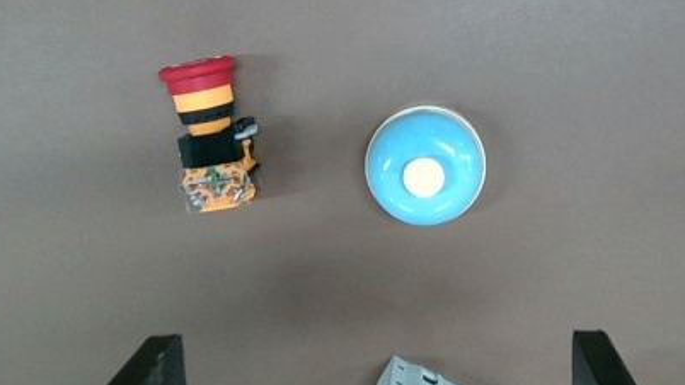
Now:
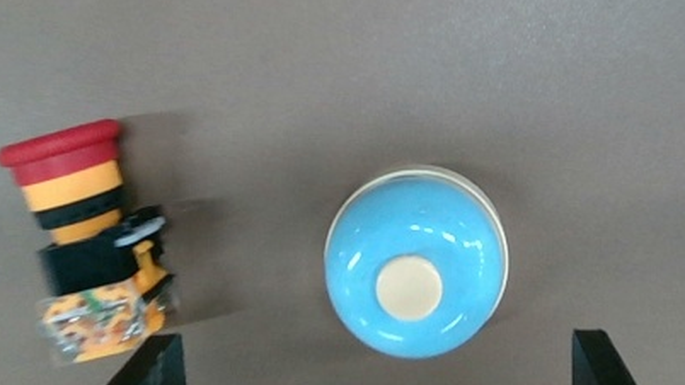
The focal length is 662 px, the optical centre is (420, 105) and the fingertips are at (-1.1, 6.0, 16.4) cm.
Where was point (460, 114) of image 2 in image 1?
[462, 73]
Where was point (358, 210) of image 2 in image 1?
[392, 128]
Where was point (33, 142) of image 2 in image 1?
[184, 67]
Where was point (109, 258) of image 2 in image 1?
[229, 145]
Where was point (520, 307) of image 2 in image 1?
[490, 203]
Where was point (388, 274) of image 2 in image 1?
[411, 168]
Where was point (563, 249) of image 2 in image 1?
[521, 169]
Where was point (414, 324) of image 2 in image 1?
[424, 201]
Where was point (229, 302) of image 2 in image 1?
[297, 185]
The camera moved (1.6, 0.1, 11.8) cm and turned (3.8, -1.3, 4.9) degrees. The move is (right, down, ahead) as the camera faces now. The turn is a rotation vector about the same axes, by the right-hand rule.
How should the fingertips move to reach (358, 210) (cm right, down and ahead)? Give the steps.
Match in image 1: (392, 128)
Lens distortion: small
With the camera's turn undone = (392, 128) rotated by (-3.8, 1.3, -4.9) degrees = (411, 174)
Parallax in x = 411 - 358 = 53 px
Pixels from centre = 411 - 420 = -9 px
Depth = (focal length · move right - pixels from centre · move ahead) / parallax = (662 · 1.6 - (-9) · 11.8) / 53 = (1059.2 - (-106.2)) / 53 = 1165.4 / 53 = 22.0 cm
Right of the camera = (x - centre x) · depth / focal length = (358 - 420) · 22.0 / 662 = -2.1 cm
Down from the camera = (y - centre y) · depth / focal length = (210 - 105) · 22.0 / 662 = 3.5 cm
Offset = (right, down, depth) - fingertips = (-2.1, 3.5, 22.0) - (-1.1, 6.0, 16.4) = (-1.0, -2.5, 5.6) cm
Would closing now pinch that exact spot? no
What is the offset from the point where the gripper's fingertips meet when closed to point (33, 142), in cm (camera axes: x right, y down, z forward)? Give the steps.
Match in image 1: (184, 67)
Lens distortion: small
With the camera's turn undone = (184, 67) rotated by (-3.8, 1.3, -4.9) degrees = (200, 131)
Parallax in x = 200 - 33 = 167 px
Pixels from centre = 200 - 420 = -220 px
Depth = (focal length · move right - pixels from centre · move ahead) / parallax = (662 · 1.6 - (-220) · 11.8) / 167 = (1059.2 - (-2596)) / 167 = 3655.2 / 167 = 21.9 cm
Right of the camera ≈ -13.0 cm
Down from the camera ≈ 1.2 cm
Offset = (right, down, depth) - fingertips = (-13.0, 1.2, 21.9) - (-1.1, 6.0, 16.4) = (-11.9, -4.8, 5.5) cm
Would closing now pinch that exact spot? no
